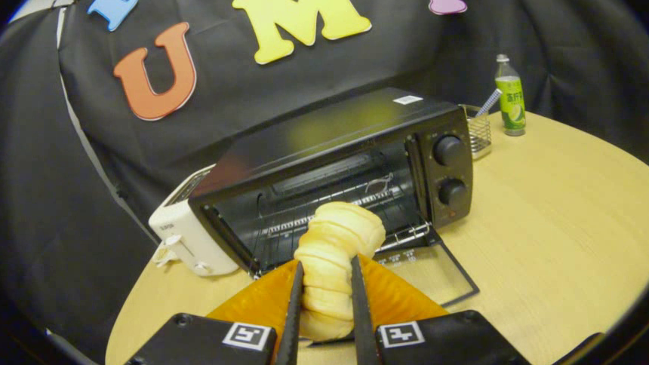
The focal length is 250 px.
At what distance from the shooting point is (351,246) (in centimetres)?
15.5

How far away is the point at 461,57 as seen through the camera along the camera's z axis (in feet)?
1.96

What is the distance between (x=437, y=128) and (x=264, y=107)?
52.4 cm

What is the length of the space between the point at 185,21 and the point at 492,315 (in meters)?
1.01

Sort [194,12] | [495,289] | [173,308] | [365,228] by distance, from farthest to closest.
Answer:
[194,12]
[173,308]
[495,289]
[365,228]

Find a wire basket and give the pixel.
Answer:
[481,132]

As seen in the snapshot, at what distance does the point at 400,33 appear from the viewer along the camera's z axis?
0.56m

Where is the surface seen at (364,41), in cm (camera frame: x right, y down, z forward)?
(11.0, -44.8, 57.6)

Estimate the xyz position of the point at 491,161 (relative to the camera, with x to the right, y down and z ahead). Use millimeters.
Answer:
(318, -41, 391)

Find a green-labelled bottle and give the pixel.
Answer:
(510,97)

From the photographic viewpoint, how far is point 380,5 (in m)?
0.53

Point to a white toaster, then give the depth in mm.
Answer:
(186,232), 320 mm

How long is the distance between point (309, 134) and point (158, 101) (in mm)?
606

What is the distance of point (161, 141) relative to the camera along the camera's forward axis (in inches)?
25.32

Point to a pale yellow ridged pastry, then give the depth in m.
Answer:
(336, 244), 0.151 m

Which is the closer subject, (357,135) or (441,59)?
(357,135)

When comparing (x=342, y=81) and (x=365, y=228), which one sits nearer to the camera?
(x=365, y=228)

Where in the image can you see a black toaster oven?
[359,162]

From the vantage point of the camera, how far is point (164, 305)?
0.33 meters

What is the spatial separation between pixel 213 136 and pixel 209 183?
0.45m

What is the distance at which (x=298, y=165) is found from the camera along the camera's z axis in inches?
9.50

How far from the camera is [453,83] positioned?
0.64 metres

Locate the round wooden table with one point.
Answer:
(563, 221)
